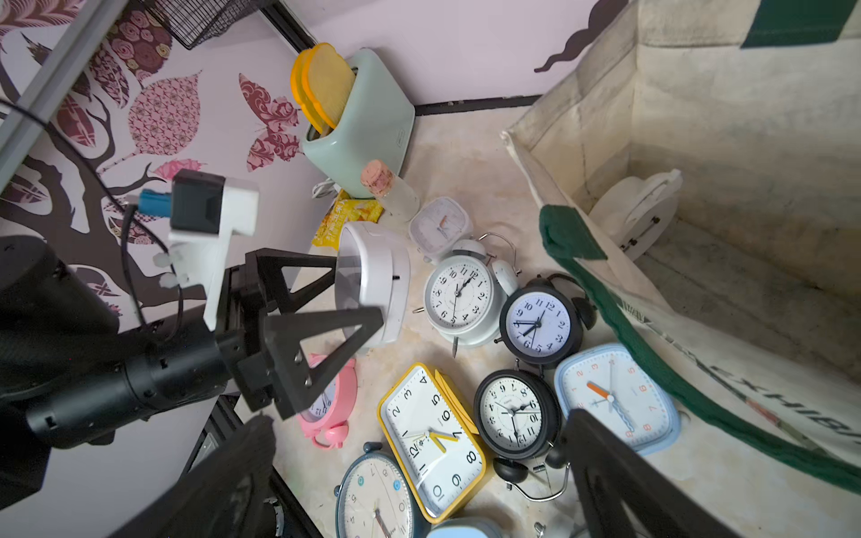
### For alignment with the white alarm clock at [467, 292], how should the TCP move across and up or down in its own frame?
Right 2.4 inches, then down 5.2 inches

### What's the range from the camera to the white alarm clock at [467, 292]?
16.0 inches

